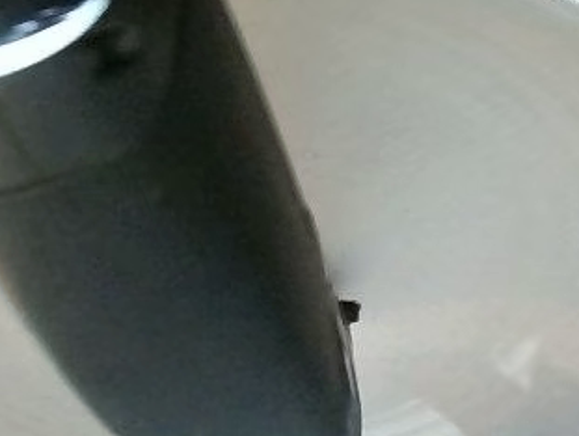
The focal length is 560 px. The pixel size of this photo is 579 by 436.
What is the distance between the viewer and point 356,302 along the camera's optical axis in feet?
0.491

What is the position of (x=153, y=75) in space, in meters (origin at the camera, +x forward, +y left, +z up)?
(0.051, 0.012, 0.013)

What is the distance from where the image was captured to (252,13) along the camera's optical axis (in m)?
0.071

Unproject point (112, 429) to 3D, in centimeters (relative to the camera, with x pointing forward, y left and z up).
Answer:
(8.6, 2.5, -3.0)

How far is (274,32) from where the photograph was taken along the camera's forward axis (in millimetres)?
79

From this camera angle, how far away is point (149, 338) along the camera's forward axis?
0.069 meters

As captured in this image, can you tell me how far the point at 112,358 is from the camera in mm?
72

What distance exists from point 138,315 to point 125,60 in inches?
1.20

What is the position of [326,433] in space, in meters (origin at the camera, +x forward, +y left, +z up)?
(0.091, -0.006, -0.034)

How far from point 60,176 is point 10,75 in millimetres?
10

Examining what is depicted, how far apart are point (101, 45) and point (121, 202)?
0.051ft

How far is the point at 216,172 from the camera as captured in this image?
5.9 cm

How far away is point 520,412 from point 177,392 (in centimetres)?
14.2

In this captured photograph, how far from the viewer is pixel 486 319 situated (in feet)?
0.507

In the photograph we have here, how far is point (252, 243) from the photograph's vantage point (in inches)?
2.61

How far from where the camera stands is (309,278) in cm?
7.8
